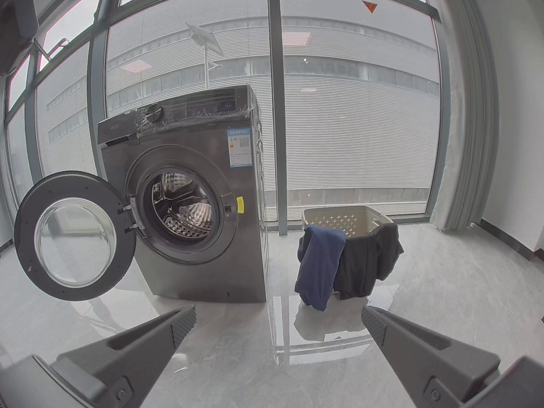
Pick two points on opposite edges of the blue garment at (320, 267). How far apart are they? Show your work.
Physical span ≈ 13.9 cm
Opposite edges: (300, 262), (336, 272)
Apparent span = √((336 − 300)² + (272 − 262)²) = 37 px
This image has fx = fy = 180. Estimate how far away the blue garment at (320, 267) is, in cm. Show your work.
Depth = focal length × physical span / apparent span = 180 × 13.9 / 37 = 67.6 cm
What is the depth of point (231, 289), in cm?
71.6
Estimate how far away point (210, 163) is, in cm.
50.8
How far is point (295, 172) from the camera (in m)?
1.31
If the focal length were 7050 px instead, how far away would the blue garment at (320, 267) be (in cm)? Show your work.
Depth = focal length × physical span / apparent span = 7050 × 13.9 / 37 = 2648.5 cm
